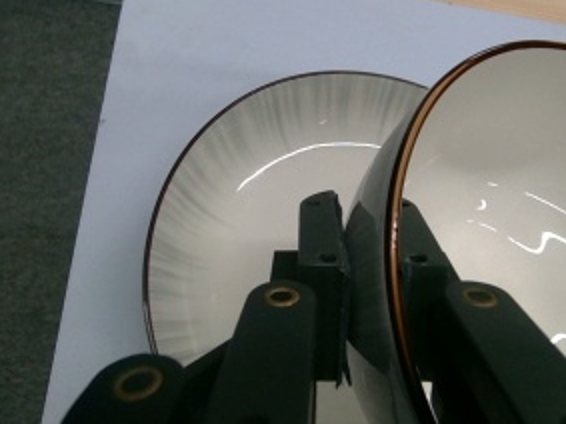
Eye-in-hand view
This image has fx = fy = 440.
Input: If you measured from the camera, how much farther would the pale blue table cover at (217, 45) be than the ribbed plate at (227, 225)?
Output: 0.052 m
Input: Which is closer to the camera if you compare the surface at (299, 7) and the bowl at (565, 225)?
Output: the bowl at (565, 225)
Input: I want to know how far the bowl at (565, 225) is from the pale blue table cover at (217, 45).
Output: 0.183 m
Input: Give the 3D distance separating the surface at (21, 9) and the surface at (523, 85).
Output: 1.208 m
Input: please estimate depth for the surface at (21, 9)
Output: 1.015 m
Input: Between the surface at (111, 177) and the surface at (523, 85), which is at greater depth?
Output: the surface at (111, 177)
